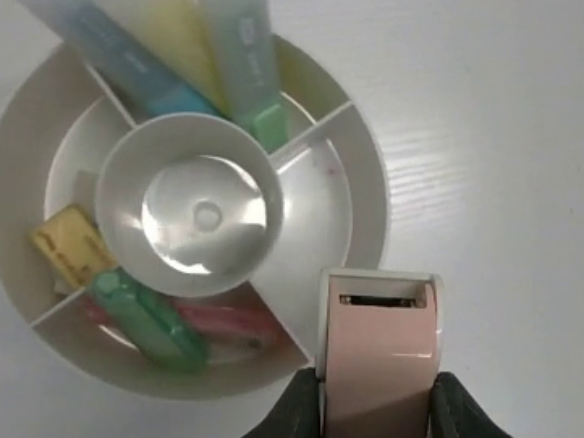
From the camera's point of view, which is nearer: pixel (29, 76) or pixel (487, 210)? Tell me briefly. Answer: I'd say pixel (29, 76).
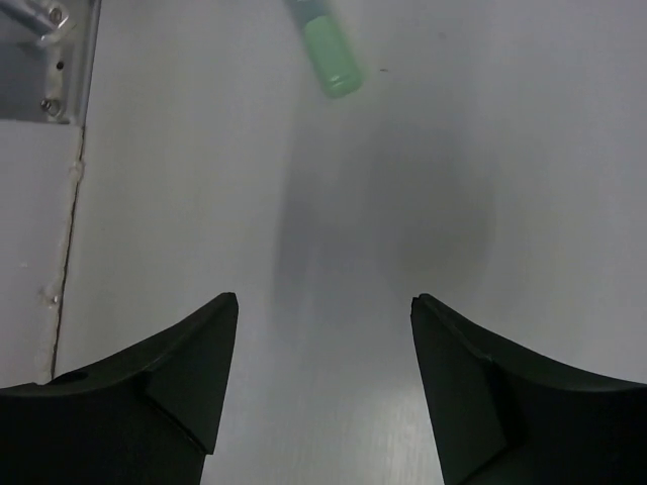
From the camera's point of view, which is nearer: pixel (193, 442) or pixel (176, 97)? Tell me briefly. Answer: I'd say pixel (193, 442).
